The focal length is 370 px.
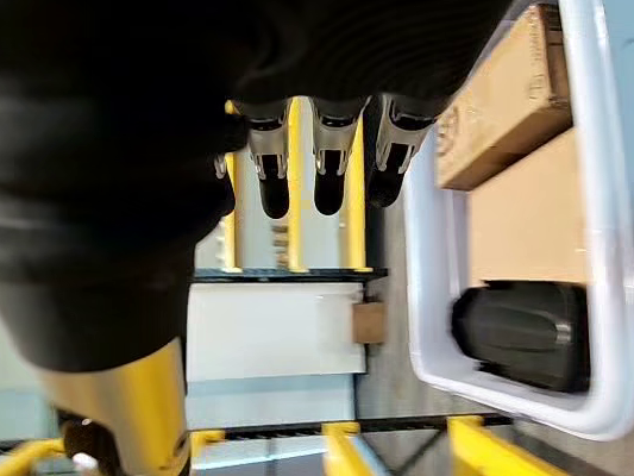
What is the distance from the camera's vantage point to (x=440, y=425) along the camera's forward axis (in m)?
0.90

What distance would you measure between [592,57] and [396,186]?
30.0cm

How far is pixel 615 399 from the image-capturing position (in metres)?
0.28

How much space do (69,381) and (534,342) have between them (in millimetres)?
457

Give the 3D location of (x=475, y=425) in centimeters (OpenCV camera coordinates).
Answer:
(36.4, 43.2, 85.2)

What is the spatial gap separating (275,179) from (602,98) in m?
0.32

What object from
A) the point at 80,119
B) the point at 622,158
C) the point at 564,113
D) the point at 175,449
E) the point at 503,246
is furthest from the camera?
the point at 503,246

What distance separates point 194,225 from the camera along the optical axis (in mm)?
60

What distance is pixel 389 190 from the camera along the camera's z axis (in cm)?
16.2

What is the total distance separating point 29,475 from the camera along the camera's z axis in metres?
0.73

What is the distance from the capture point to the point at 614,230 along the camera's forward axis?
309mm

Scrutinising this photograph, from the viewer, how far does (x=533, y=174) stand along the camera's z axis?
0.47 meters

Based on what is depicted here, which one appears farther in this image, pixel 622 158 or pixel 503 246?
pixel 503 246

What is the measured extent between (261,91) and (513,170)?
501 millimetres

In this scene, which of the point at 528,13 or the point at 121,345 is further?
the point at 528,13

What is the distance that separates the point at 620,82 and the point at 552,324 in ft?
0.74

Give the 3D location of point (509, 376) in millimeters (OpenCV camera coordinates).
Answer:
(228, 165, 445)

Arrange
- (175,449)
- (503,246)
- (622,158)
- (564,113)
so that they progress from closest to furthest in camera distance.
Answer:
(175,449) < (622,158) < (564,113) < (503,246)

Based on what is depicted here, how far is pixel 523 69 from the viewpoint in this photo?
0.44m

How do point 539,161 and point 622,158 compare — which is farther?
point 539,161

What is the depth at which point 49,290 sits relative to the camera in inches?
1.96

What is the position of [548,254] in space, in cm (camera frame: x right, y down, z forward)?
(25.1, 1.9, 41.9)

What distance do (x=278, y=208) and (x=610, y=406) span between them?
0.971 ft
